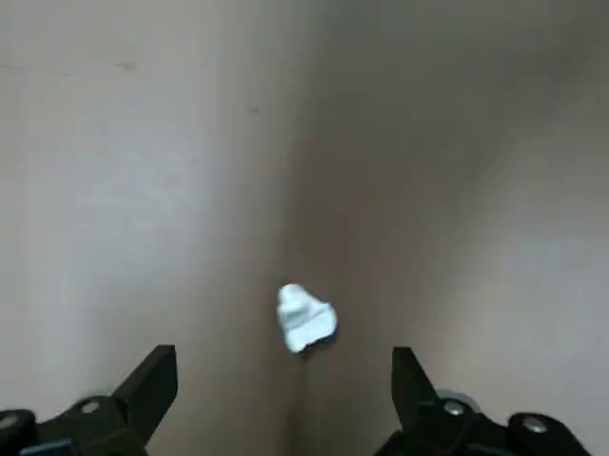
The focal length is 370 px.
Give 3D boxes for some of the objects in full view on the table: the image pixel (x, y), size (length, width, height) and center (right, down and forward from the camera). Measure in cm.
1. crumpled white paper: [304, 319], [5.3, 4.6, 1.5], [0.0, 7.1, 31.0] cm

